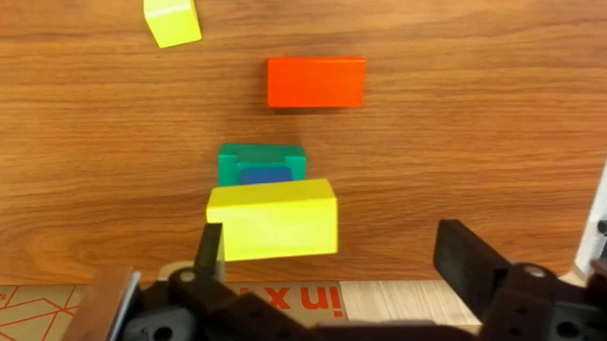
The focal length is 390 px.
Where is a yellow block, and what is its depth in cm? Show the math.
Pixel: (279, 224)
Edges: (269, 183), (275, 258)
Apparent size = sqrt((275 - 269)^2 + (258 - 183)^2) = 75 px
Real size ≈ 3.7 cm
Distance = focal length * real size / apparent size = 390 * 3.7 / 75 = 19.2 cm
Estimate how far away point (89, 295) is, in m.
0.103
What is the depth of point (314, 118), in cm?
28.3
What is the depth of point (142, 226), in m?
0.313
